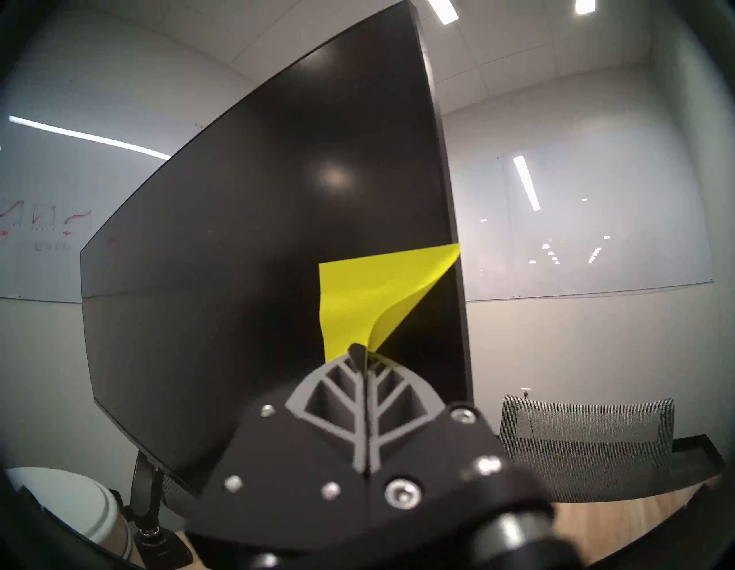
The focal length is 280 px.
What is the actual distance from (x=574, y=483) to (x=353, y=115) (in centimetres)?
88.9

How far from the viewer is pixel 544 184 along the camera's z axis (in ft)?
6.83

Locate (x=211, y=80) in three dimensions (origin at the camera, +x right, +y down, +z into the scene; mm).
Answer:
(-1131, -1477, 1823)

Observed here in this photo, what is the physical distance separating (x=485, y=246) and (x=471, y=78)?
1.44 m

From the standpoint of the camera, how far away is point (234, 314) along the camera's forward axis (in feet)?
0.63

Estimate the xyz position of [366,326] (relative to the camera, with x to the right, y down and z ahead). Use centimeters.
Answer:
(0.2, 2.3, 13.3)

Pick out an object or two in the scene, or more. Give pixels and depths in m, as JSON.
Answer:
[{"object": "bright yellow-green sticky note", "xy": [370, 294], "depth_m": 0.133}]

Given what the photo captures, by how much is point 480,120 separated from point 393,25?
2878mm

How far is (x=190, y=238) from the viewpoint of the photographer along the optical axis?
0.735ft

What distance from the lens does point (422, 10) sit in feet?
5.02

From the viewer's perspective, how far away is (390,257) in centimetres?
12.8

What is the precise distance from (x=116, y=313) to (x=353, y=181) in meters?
0.42

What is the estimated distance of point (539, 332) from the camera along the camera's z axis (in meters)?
2.04

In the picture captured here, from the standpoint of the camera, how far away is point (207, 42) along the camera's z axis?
165.5cm

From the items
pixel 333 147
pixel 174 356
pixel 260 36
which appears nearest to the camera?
pixel 333 147

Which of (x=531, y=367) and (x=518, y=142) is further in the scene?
(x=518, y=142)

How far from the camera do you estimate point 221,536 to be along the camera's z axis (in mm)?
41

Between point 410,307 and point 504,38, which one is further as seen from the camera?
point 504,38
